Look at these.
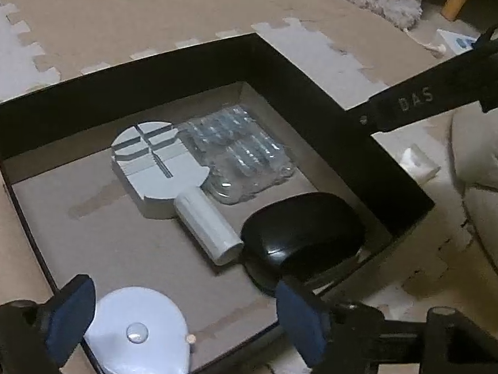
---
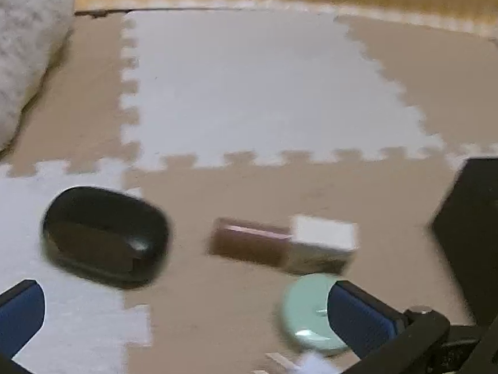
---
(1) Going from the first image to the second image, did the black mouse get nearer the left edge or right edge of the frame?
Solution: Left edge
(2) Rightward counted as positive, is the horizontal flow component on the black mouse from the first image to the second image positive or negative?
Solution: Negative
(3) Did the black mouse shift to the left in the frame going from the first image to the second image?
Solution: Yes
